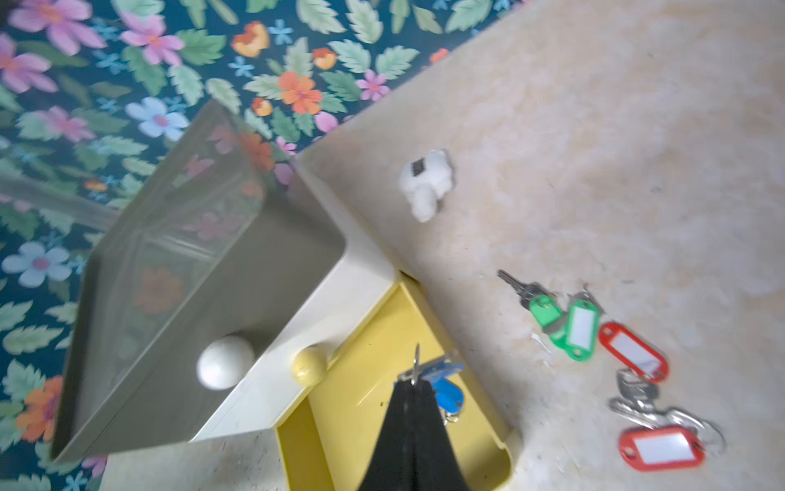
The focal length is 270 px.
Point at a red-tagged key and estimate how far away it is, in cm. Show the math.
Position in the image: (633, 350)
Opposite edges: (624, 364), (642, 340)
Apparent size = sqrt((642 - 624)^2 + (364 - 340)^2) = 30 px
Actual size ≈ 2.3 cm
Distance = focal length * actual size / apparent size = 270 * 2.3 / 30 = 20.7 cm
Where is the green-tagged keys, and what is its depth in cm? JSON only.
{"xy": [579, 325], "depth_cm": 23.7}
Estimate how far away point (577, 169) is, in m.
0.291
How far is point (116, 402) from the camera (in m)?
0.162
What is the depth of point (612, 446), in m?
0.206
